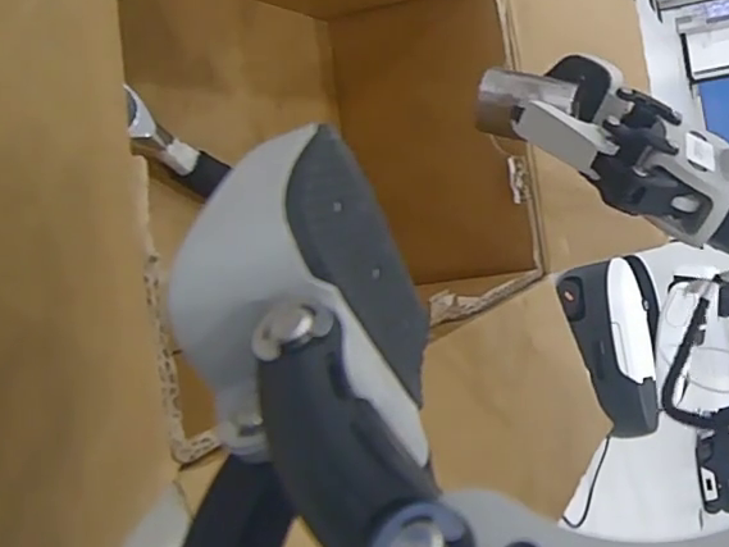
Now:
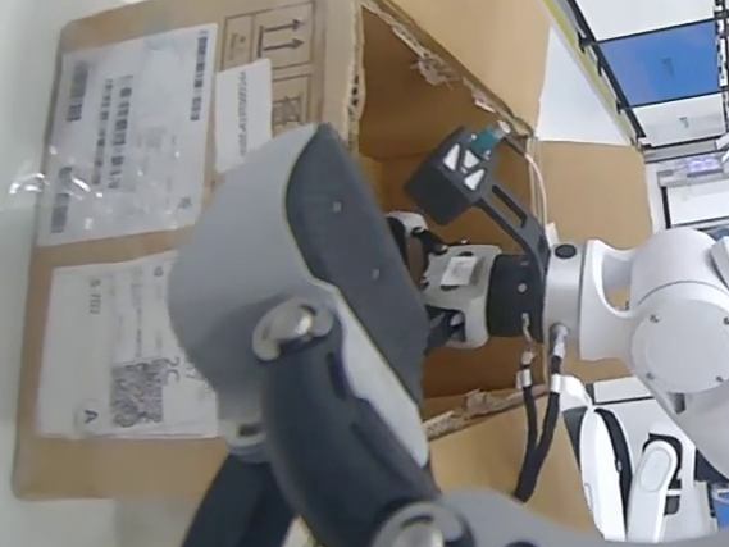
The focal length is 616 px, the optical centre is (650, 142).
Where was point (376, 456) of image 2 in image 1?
on the gripper
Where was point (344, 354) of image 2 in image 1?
on the gripper
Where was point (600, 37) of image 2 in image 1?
out of view
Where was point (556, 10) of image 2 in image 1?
out of view
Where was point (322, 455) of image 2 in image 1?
on the gripper
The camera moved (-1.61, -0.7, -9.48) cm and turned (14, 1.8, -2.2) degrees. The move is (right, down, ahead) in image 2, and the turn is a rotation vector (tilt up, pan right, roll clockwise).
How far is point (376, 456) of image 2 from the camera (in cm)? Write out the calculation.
In image 1: it moves with the camera, so can't triangulate
Depth: about 7.1 cm
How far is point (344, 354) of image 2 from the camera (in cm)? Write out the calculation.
In image 1: it moves with the camera, so can't triangulate
Depth: about 7.9 cm
